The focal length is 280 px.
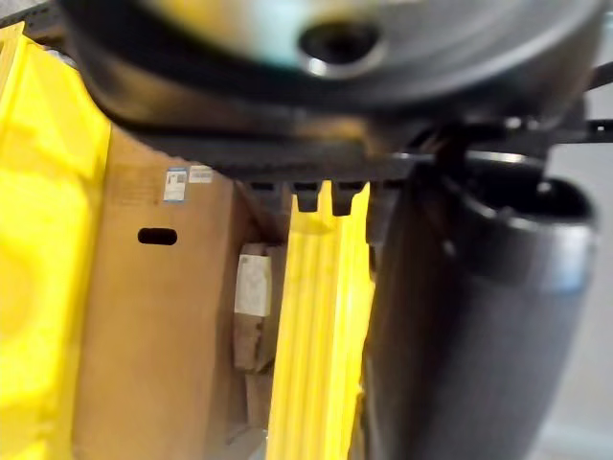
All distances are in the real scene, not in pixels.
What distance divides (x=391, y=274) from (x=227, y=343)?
42.5 cm

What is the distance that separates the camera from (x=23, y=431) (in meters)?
0.462

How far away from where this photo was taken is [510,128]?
0.153ft

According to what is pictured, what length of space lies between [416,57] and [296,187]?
93 millimetres

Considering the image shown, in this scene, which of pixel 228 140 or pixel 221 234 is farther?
pixel 221 234

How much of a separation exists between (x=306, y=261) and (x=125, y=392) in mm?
485

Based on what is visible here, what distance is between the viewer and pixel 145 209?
0.503 metres

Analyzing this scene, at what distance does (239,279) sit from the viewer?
17.24 inches

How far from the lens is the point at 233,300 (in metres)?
0.438

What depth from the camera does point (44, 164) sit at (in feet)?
1.575

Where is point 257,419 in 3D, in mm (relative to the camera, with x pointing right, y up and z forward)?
(-99, -264, 455)

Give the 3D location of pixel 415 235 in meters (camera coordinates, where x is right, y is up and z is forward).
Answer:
(0.017, 0.003, 0.052)

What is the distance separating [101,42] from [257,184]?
55 mm

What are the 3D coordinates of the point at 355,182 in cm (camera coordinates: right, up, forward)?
(1.2, 2.3, 9.8)

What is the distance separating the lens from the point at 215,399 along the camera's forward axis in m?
0.419

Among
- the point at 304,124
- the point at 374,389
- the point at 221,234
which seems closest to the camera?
the point at 304,124

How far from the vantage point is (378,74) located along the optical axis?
0.138 ft

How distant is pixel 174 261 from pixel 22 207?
26.2 cm

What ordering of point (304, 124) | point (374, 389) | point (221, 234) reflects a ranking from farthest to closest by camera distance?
point (221, 234)
point (374, 389)
point (304, 124)

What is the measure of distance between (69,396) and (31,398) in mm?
66

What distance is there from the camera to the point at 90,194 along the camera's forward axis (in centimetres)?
54.5

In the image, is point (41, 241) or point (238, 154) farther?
point (41, 241)

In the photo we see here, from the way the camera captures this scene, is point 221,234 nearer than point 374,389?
No
